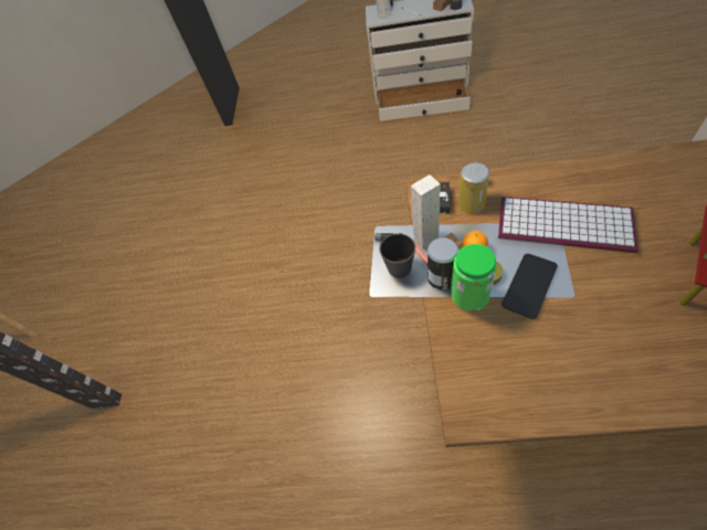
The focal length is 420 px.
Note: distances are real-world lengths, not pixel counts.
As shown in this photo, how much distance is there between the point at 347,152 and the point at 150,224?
3.656 ft

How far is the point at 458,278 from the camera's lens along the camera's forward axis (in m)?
0.86

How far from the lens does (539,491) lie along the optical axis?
131.6 centimetres

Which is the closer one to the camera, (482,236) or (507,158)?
(482,236)

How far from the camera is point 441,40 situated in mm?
2285

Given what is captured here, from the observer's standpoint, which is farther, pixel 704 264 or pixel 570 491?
pixel 570 491

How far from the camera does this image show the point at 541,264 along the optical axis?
0.97 metres

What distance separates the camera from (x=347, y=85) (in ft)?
8.76

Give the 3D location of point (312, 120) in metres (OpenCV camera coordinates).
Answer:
(-0.247, -0.859, 2.522)

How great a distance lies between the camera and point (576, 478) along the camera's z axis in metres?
1.32

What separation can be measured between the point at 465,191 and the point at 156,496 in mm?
1447

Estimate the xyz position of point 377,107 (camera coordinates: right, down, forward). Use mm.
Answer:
(140, -929, 2500)

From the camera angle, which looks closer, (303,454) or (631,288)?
(631,288)

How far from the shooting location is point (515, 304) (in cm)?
92.9

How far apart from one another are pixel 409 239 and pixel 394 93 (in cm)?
178.2

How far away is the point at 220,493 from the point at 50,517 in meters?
0.62

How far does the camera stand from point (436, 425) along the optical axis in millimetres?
1468
